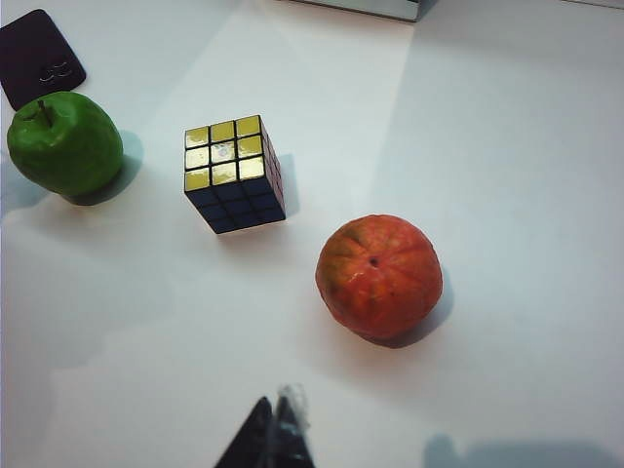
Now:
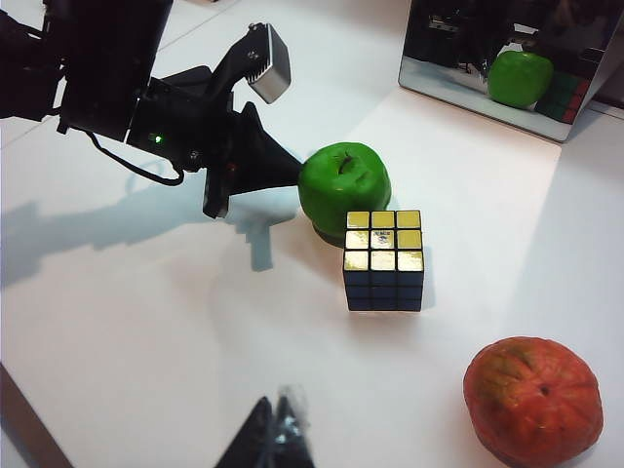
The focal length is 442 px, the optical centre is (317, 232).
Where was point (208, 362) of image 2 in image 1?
[78, 316]
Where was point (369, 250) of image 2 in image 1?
[209, 165]
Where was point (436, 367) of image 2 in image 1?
[303, 268]
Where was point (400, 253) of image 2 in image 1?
[241, 163]
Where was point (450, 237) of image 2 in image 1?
[311, 140]
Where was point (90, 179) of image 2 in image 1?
out of view
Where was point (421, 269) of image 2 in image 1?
[263, 174]
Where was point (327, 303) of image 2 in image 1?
[193, 232]
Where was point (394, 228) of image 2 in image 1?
[234, 138]
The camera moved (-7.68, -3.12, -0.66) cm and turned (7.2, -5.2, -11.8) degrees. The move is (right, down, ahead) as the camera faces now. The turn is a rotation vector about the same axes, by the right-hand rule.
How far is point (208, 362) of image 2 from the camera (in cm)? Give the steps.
Same point in image 1: (78, 316)
Lens distortion: small
Corrected for the turn = (78, 316) rotated by (-7.2, 5.2, 11.8) degrees = (105, 323)
Disparity in x = 105 - 208 = -103 px
Pixels from centre = 105 - 317 = -212 px
Depth = (focal length × move right - pixels from centre × move ahead) / disparity = (442 × (-7.68) - (-212) × (-0.66)) / (-103) = (-3394.56 - 139.92) / (-103) = -3534.48 / (-103) = 34.3 cm
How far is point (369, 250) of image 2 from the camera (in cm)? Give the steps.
Same point in image 1: (209, 165)
Lens distortion: small
Corrected for the turn = (209, 165) rotated by (-7.2, 5.2, 11.8) degrees = (261, 205)
Disparity in x = 261 - 369 = -108 px
Pixels from centre = 261 - 317 = -56 px
Depth = (focal length × move right - pixels from centre × move ahead) / disparity = (442 × (-7.68) - (-56) × (-0.66)) / (-108) = (-3394.56 - 36.96) / (-108) = -3431.52 / (-108) = 31.8 cm
